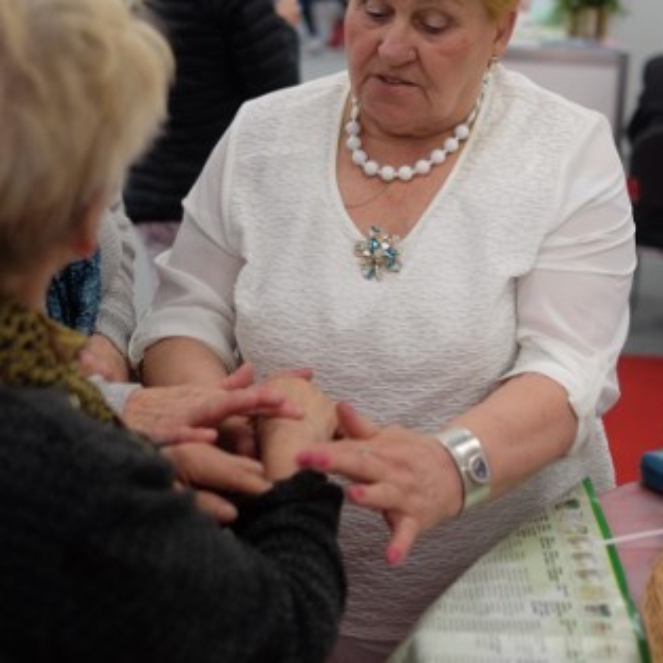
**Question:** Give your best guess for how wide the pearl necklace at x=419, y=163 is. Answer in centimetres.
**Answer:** 11.2 centimetres

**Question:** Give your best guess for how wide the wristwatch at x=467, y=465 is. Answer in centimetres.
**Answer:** 2.7 centimetres

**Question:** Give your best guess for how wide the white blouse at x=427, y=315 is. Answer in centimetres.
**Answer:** 54.7 centimetres

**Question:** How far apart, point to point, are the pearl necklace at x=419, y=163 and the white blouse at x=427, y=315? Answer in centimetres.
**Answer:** 16.4 centimetres

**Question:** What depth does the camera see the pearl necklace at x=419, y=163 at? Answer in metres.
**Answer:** 1.847 metres

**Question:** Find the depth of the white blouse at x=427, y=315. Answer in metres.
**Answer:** 1.766 metres

